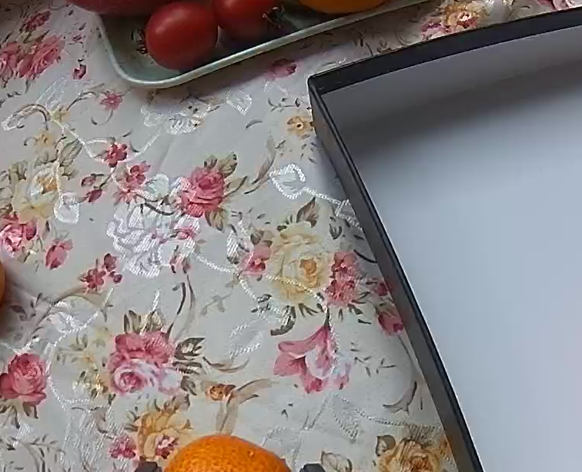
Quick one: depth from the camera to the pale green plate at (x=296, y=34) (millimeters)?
260 mm.
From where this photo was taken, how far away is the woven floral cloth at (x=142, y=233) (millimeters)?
239 mm.
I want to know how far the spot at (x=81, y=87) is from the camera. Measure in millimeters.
276 mm.
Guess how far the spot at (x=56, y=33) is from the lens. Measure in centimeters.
29.6 cm.
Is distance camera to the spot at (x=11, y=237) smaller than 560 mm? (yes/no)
Yes.
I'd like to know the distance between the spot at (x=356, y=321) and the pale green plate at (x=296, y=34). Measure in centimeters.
13.7 cm.
